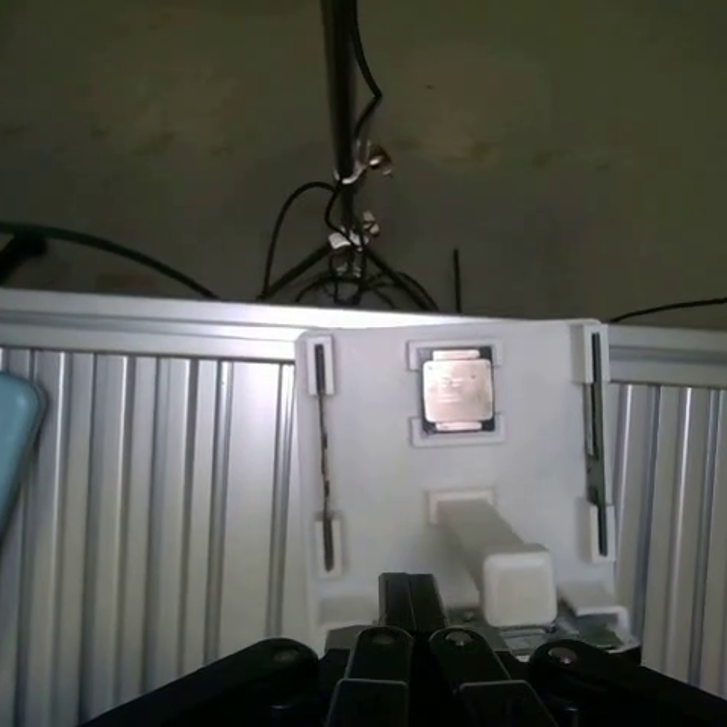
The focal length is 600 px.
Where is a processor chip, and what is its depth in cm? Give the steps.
Position in the image: (455, 374)
Endpoints: (456, 348), (459, 430)
Apparent size = √((459 - 456)² + (430 - 348)²) = 82 px
Physical size ≈ 4.9 cm
Depth = focal length × physical size / apparent size = 600 × 4.9 / 82 = 35.9 cm
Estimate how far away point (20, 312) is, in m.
0.37
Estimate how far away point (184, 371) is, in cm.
37.7
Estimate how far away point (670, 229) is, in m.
1.24
